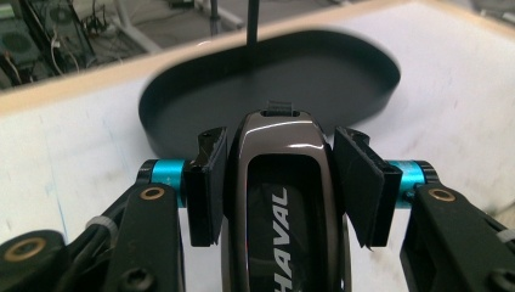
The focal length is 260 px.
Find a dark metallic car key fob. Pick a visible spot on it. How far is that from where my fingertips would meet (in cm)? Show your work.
Where the fingertips would meet: at (280, 163), depth ≈ 11.4 cm
Dark metallic car key fob: at (281, 234), depth ≈ 8.4 cm
Forward = object depth - fingertip depth = 8.4 - 11.4 = -3.0 cm
Right of the fingertips ≈ -0.2 cm
Down from the fingertips ≈ 2.1 cm
Straight-line distance = √(forward² + right² + down²) = √((-3.0)² + (-0.2)² + 2.1²) = 3.7 cm
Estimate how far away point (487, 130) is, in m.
0.288
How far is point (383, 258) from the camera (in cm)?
19.1
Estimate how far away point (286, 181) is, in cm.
9.0
